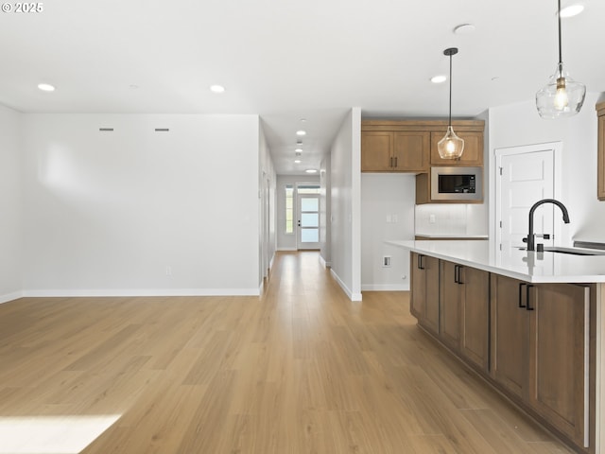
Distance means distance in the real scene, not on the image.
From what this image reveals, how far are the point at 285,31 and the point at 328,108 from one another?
6.74ft

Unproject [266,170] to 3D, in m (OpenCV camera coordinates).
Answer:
(-0.72, -1.11, 6.85)

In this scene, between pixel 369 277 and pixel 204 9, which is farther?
pixel 369 277

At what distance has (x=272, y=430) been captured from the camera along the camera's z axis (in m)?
1.87

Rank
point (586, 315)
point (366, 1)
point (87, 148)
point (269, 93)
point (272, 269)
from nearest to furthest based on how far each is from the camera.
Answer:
point (586, 315) < point (366, 1) < point (269, 93) < point (87, 148) < point (272, 269)

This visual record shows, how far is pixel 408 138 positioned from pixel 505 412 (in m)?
3.90

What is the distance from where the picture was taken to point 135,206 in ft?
17.3

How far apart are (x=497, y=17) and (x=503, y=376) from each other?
264 centimetres

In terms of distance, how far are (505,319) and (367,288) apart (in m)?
3.55

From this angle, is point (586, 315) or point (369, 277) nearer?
point (586, 315)

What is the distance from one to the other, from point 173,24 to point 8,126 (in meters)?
3.86

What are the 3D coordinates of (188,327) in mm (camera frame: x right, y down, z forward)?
(-1221, 1079, 3711)

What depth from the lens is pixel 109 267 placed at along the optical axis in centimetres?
525

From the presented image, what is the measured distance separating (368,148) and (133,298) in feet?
13.4

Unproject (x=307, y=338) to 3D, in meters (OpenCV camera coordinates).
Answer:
(0.05, 1.08, 3.36)

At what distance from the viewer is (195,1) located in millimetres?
2514

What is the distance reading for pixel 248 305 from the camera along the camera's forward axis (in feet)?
15.2

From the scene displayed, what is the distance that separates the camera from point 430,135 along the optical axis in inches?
201

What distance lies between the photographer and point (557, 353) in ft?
5.59

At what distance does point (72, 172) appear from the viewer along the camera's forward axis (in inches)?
206

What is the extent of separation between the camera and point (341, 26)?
2811 mm

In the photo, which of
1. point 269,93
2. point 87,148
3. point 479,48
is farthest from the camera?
point 87,148
